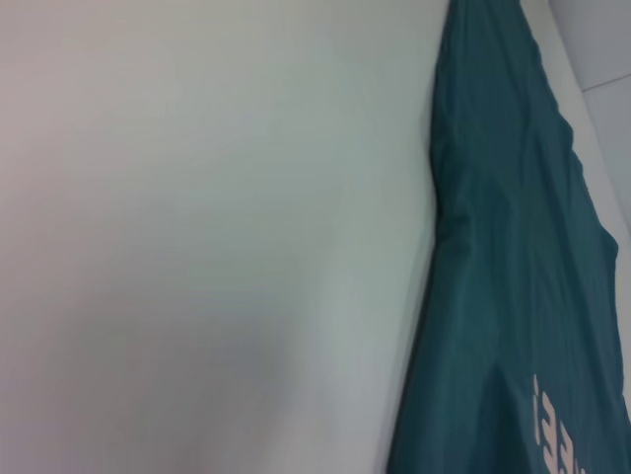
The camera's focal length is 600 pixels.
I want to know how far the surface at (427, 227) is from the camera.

Estimated at 30.0 centimeters.

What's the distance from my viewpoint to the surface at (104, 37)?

I'd estimate 14.8 centimeters.

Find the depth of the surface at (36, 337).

I'd say 11.7 centimeters.

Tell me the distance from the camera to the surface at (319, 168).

The surface at (319, 168) sits about 22.2 centimeters away.

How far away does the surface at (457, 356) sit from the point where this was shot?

I'd say 28.2 centimeters.

